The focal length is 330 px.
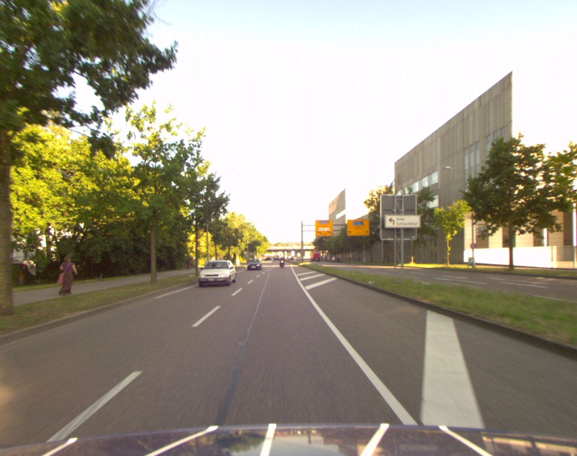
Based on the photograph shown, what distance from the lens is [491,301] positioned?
9523 mm

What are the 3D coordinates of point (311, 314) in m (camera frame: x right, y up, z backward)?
(0.61, -2.41, -9.09)

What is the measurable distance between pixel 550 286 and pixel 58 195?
1200 inches

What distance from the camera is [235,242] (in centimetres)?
4744

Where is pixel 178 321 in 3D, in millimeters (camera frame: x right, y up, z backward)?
(-2922, -2470, -8399)

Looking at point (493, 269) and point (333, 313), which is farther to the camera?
point (493, 269)

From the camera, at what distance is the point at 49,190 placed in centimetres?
2215

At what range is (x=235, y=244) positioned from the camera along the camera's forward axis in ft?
156

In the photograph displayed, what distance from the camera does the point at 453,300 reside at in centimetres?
1003

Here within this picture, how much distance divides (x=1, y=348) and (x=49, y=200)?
20.3 meters

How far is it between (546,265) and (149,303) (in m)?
37.1

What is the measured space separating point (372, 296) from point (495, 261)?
35414mm

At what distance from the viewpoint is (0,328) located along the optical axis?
6975mm

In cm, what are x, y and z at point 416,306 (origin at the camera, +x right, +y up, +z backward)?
(364, -226, -953)

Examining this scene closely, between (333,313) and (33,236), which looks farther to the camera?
(33,236)

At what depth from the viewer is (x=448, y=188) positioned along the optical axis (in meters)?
52.6

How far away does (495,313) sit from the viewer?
299 inches

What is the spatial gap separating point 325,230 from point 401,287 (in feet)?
155

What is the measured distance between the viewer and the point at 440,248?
54226 mm

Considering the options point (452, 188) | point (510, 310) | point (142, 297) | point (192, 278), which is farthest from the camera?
point (452, 188)

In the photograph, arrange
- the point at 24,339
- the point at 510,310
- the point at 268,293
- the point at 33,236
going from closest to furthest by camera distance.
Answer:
the point at 24,339 < the point at 510,310 < the point at 268,293 < the point at 33,236

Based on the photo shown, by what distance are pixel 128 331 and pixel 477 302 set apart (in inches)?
369
